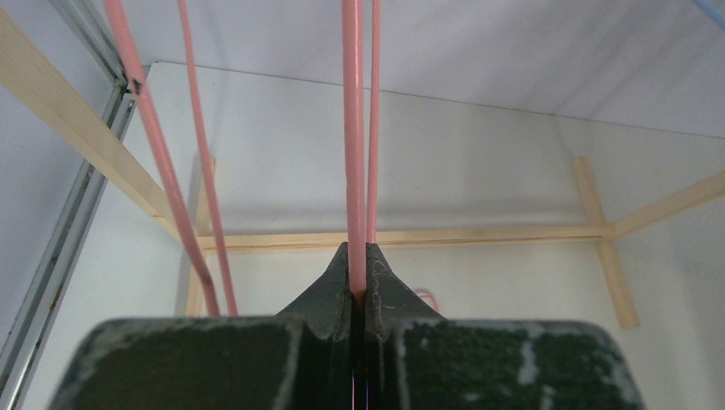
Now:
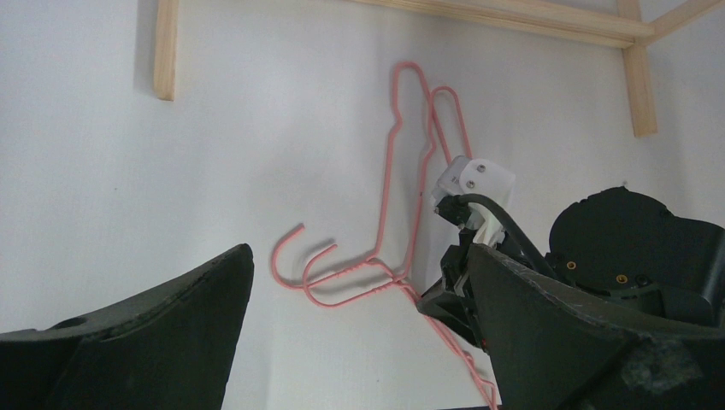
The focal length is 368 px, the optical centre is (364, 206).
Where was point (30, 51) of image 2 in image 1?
[106, 310]
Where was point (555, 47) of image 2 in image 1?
[523, 249]
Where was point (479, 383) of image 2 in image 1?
out of view
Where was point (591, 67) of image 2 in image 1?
[562, 263]
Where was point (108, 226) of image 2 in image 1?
out of view
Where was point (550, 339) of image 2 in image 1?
on the gripper
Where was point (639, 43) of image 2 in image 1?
[606, 239]
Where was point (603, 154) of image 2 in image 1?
hidden
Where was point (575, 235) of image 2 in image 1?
moved
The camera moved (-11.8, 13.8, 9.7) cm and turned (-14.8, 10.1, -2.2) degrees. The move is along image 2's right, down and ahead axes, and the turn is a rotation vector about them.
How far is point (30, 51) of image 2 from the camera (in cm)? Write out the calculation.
Same point in image 1: (106, 310)
Lens distortion: small
Corrected for the turn = (106, 310) rotated by (14.8, -10.1, 2.2) degrees = (5, 208)
Shift in y = 208 - 51 = 157 px
Pixels from centre = 208 - 206 = 2 px
Depth = (focal length * move down - pixels from centre * move ahead) / shift = (368 * 13.8 - 2 * 9.7) / 157 = (5078.4 - 19.4) / 157 = 5059 / 157 = 32.2 cm
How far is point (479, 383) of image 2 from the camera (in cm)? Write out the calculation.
Same point in image 1: out of view, so can't triangulate
Depth ≈ 39.1 cm
